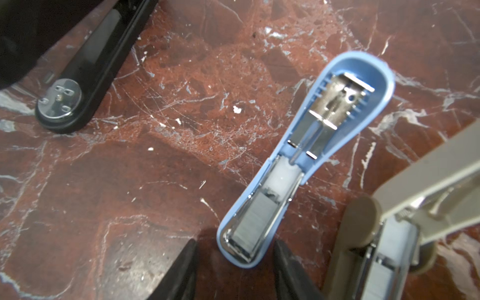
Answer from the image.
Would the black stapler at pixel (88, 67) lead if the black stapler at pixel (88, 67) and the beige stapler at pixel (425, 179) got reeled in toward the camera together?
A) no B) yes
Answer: A)
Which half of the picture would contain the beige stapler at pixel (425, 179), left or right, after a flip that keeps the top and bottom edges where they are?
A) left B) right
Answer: A)
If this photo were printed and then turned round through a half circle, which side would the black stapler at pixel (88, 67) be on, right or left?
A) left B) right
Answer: B)
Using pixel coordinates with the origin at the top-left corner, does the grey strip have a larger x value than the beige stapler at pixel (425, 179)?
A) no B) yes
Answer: A)
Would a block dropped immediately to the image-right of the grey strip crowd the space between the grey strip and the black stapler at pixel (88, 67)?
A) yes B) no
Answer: B)
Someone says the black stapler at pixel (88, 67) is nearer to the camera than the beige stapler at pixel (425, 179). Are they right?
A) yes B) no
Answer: B)
